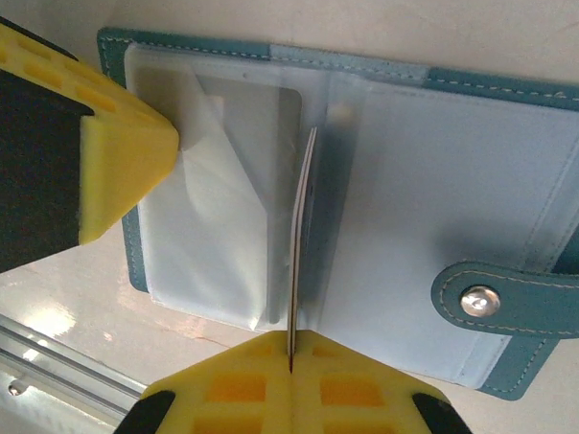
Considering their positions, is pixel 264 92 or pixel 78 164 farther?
pixel 264 92

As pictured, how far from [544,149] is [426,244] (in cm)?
4.2

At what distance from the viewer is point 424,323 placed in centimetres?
13.6

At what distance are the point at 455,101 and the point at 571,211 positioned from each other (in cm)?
4.4

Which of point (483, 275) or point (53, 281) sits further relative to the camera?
point (53, 281)

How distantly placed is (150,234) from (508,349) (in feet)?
0.444

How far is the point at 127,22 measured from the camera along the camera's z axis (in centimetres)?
11.5

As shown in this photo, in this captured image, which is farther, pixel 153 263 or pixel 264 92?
pixel 153 263

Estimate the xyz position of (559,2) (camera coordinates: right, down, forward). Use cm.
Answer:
(5.9, -4.7, 8.2)

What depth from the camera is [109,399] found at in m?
0.249

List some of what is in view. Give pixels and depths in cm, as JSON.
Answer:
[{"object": "card holder", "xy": [520, 177], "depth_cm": 10.2}]

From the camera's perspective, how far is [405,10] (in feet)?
0.300

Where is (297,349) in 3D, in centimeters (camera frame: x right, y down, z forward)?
(0.2, 2.8, 8.0)

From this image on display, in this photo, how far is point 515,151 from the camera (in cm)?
9.9

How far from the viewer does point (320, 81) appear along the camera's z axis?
106 mm

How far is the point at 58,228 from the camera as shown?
3.56 inches

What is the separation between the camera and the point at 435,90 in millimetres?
98
